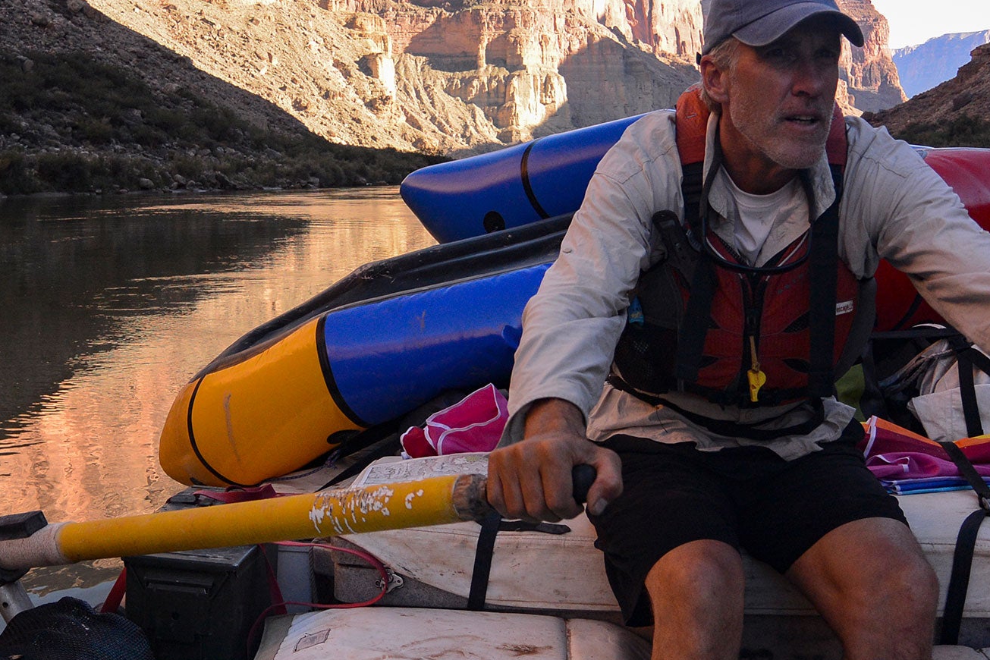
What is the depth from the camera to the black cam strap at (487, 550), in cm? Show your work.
Edges: (468, 609), (562, 524)
Physical span parallel to the image plane: about 27.7 cm
Span in the image = sqrt((562 - 468)^2 + (609 - 524)^2) = 127 px
Focal length: about 1110 px
Depth = focal length * physical span / span in the image = 1110 * 27.7 / 127 = 242.1 cm
